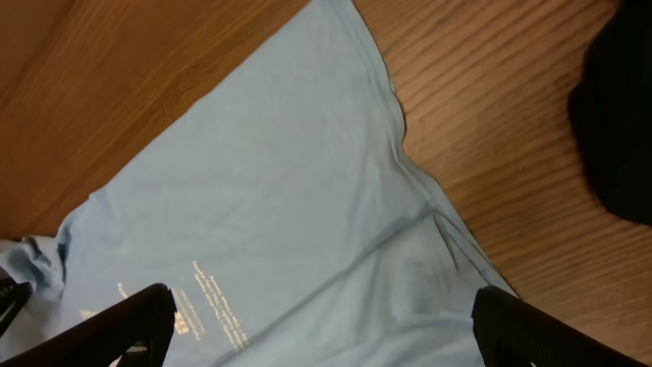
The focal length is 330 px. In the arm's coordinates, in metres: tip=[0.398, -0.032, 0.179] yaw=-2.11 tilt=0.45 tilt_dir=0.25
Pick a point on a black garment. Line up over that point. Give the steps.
Black garment: at (609, 101)
Spot straight below the gripper: (398, 200)
Error right in the image ≈ 0.123 m
Error up in the image ≈ 0.071 m
Image right, in the arm's axes = (cos(yaw), sin(yaw)) = (cos(-2.11), sin(-2.11)) = (-0.513, -0.858)
Image up, in the arm's axes = (-sin(yaw), cos(yaw)) = (0.858, -0.513)
Move = error right × image right + error up × image up = 0.123 × (-0.513, -0.858) + 0.071 × (0.858, -0.513) = (-0.002, -0.142) m
Target = tip + move = (0.398, -0.032) + (-0.002, -0.142) = (0.396, -0.174) m
Length of the move = √((-0.002)² + (-0.142)²) = 0.142 m
Lined up already (within 0.02 m)? 0.142 ≥ 0.02, so no
